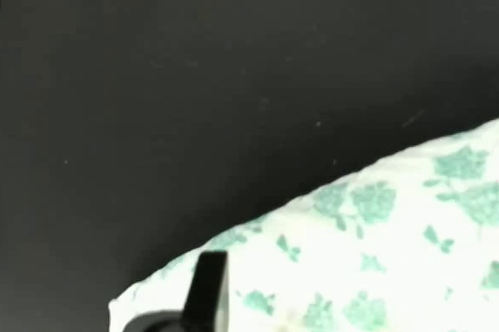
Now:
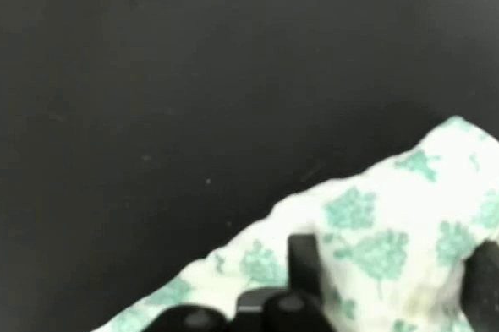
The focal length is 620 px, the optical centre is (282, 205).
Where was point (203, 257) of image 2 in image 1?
[306, 193]
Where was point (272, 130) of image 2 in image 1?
[381, 81]
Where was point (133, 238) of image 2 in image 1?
[251, 173]
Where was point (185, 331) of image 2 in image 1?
on the gripper
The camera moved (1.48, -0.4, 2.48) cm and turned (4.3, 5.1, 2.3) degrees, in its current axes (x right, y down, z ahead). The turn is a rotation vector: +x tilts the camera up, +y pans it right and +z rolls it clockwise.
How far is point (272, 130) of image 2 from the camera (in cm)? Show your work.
Same point in image 1: (381, 81)
Lens distortion: small
Without the rotation = (381, 81) rotated by (-4.3, -5.1, -2.3) degrees = (320, 127)
Parallax in x = 320 - 272 = 48 px
Pixels from centre = 320 - 282 = 38 px
Depth = (focal length * move right - pixels from centre * move ahead) / parallax = (620 * 1.48 - 38 * 2.48) / 48 = (917.6 - 94.24) / 48 = 823.36 / 48 = 17.2 cm
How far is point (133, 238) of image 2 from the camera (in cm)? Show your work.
Same point in image 1: (251, 173)
Lens distortion: small
Without the rotation = (251, 173) rotated by (-4.3, -5.1, -2.3) degrees = (195, 222)
Parallax in x = 195 - 133 = 62 px
Pixels from centre = 195 - 282 = -87 px
Depth = (focal length * move right - pixels from centre * move ahead) / parallax = (620 * 1.48 - (-87) * 2.48) / 62 = (917.6 - (-215.76)) / 62 = 1133.36 / 62 = 18.3 cm
